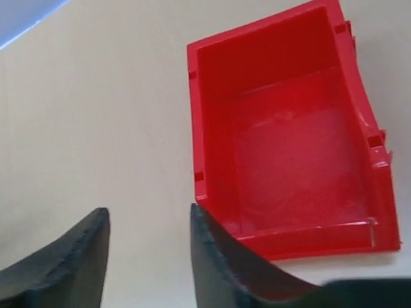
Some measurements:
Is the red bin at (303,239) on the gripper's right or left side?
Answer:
right
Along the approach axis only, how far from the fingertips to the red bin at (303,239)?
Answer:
approx. 4.5 cm
